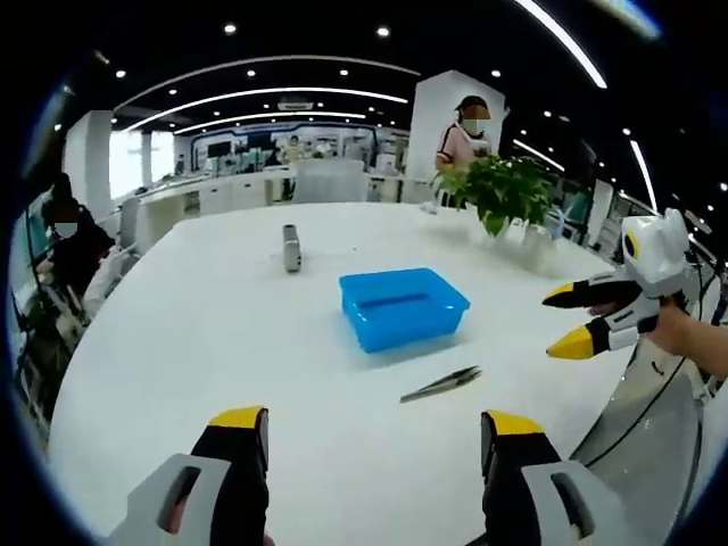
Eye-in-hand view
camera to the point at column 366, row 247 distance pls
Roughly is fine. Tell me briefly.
Estimated at 62 centimetres.

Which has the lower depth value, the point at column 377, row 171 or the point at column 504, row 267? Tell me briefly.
The point at column 504, row 267.

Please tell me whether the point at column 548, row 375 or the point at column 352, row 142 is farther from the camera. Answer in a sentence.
The point at column 352, row 142 is further.

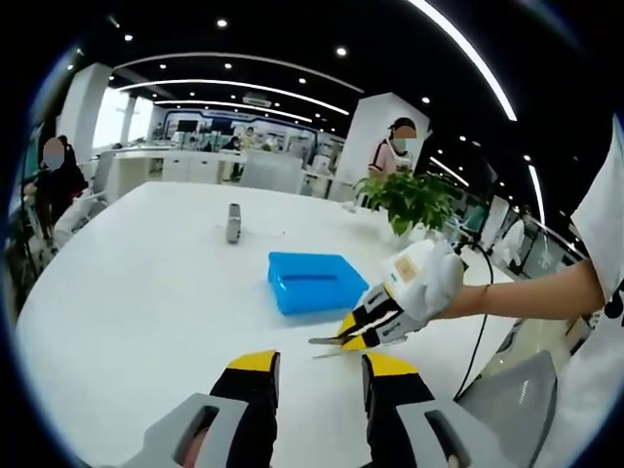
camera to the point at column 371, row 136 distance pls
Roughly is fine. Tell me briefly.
Estimated at 305 centimetres.

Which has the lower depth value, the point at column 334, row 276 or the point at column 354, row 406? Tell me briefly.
The point at column 354, row 406.

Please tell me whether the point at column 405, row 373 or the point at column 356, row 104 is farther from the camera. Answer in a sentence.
The point at column 356, row 104 is further.

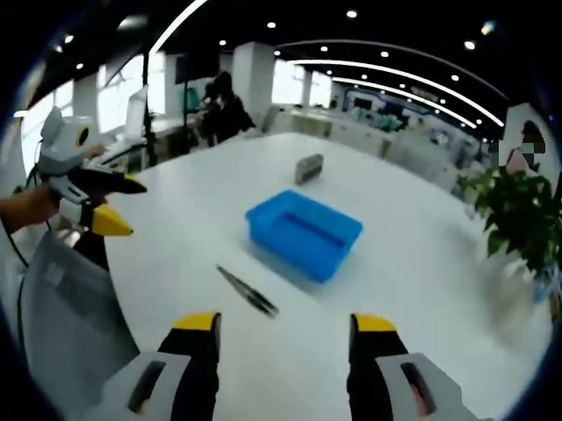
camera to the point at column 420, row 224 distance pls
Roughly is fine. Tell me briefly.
Estimated at 42 centimetres.

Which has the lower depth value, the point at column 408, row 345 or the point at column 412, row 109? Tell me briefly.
The point at column 408, row 345.

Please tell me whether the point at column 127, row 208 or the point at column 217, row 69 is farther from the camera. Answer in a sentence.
The point at column 217, row 69 is further.

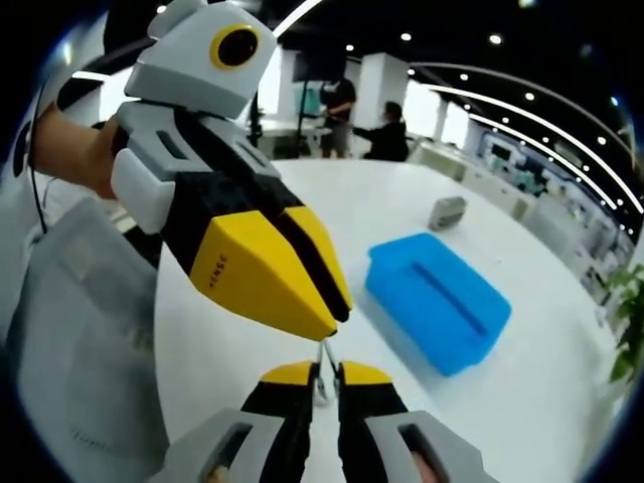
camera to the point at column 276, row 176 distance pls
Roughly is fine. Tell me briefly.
Estimated at 10 centimetres.

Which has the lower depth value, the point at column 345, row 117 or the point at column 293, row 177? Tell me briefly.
The point at column 293, row 177.

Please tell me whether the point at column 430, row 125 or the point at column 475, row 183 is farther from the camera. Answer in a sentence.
The point at column 430, row 125 is further.

